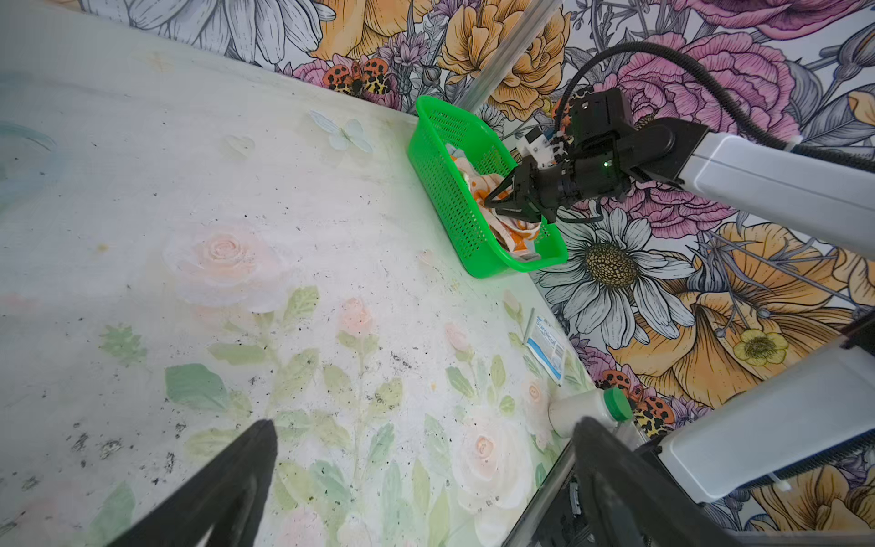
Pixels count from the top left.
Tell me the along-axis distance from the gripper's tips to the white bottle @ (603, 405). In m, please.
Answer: 0.237 meters
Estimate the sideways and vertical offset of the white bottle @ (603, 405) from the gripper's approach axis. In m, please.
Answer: 0.251 meters right; 0.271 meters down
